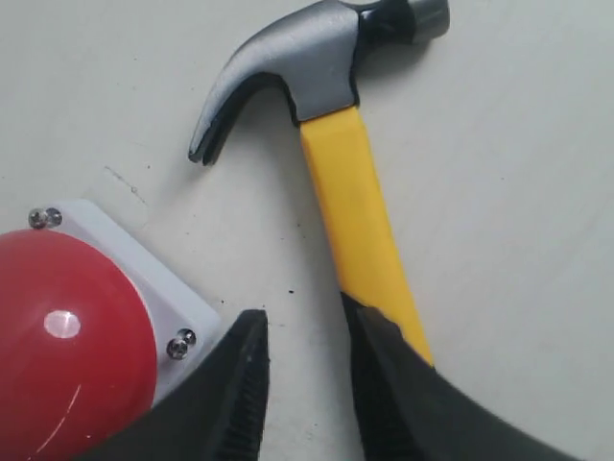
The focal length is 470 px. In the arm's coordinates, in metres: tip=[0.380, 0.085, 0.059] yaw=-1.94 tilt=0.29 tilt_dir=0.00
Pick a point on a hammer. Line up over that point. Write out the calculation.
Hammer: pixel (308, 53)
Where the gripper would land: (325, 277)
Error right in the picture ≈ -0.008 m
Error up in the picture ≈ 0.086 m
Picture right, in the arm's axes = (cos(yaw), sin(yaw)) = (cos(-1.94), sin(-1.94)) = (-0.361, -0.933)
Picture up, in the arm's axes = (-sin(yaw), cos(yaw)) = (0.933, -0.361)
Move = error right * picture right + error up * picture up = -0.008 * (-0.361, -0.933) + 0.086 * (0.933, -0.361) = (0.083, -0.024) m
Goal = tip + move = (0.380, 0.085) + (0.083, -0.024) = (0.463, 0.061) m
Length of the move = sqrt(0.083^2 + (-0.024)^2) = 0.086 m
Lined up already (within 0.02 m)? 0.086 >= 0.02, so no
